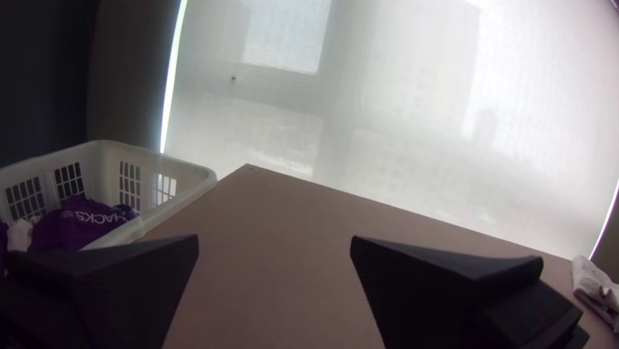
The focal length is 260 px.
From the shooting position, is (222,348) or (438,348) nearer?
(438,348)

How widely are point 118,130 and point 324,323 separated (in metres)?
1.05

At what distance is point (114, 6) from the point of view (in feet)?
2.27

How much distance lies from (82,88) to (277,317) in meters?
1.30

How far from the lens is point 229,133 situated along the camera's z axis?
72.4 cm

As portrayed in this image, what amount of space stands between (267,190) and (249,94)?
12.97 inches

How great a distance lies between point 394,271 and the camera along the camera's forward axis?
0.08 meters

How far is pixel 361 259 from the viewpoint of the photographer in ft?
0.33

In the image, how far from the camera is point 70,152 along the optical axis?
1.394 ft

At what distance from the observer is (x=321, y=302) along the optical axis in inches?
10.07

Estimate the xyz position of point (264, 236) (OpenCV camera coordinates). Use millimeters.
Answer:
(-61, 86, 346)

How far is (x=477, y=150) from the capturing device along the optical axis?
60.2 cm

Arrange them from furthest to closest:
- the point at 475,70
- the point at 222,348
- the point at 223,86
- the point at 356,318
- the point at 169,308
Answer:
the point at 223,86 > the point at 475,70 > the point at 356,318 > the point at 222,348 > the point at 169,308

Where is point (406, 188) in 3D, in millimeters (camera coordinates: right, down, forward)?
(264, 35, 666)

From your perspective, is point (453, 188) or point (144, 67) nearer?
point (453, 188)

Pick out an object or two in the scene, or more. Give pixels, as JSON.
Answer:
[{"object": "cloth", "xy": [598, 287]}]

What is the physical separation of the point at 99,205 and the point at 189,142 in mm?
379

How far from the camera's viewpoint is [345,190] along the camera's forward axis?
2.297ft
